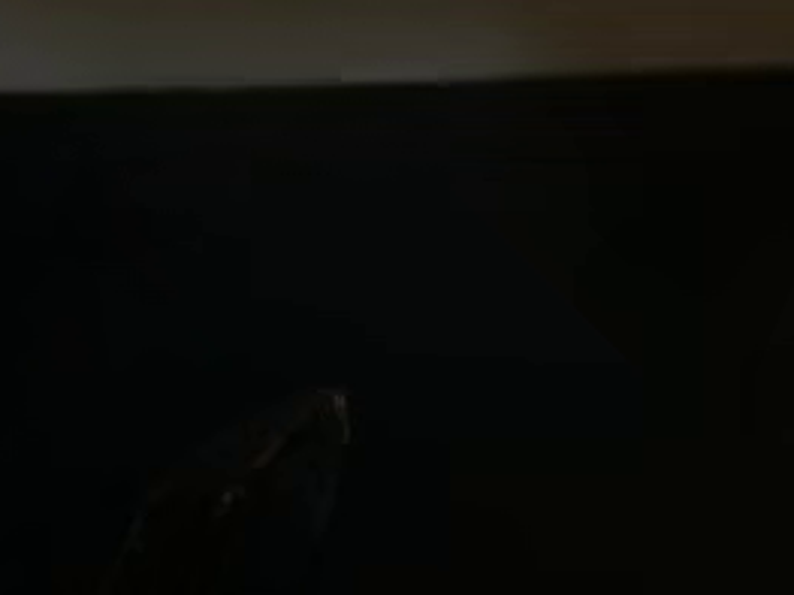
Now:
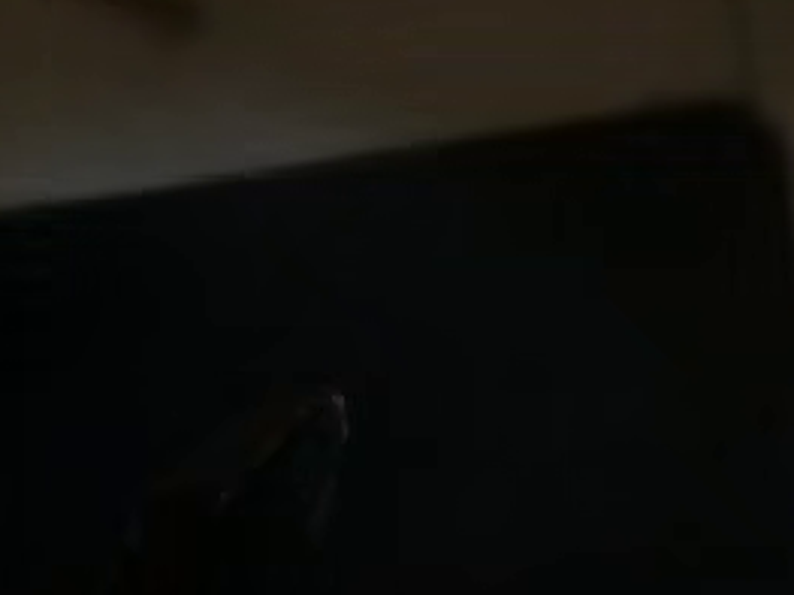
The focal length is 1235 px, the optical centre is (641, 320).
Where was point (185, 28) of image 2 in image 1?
out of view
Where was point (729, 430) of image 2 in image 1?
out of view
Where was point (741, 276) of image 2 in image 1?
out of view
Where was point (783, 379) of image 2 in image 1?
out of view
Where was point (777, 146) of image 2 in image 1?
out of view
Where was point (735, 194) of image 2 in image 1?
out of view
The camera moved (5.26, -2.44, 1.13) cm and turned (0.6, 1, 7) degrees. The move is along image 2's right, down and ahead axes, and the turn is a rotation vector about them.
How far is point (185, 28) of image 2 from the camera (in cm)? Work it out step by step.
In image 1: out of view, so can't triangulate
Depth ≈ 63.1 cm
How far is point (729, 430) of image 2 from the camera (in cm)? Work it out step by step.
In image 1: out of view, so can't triangulate
Depth ≈ 58.6 cm
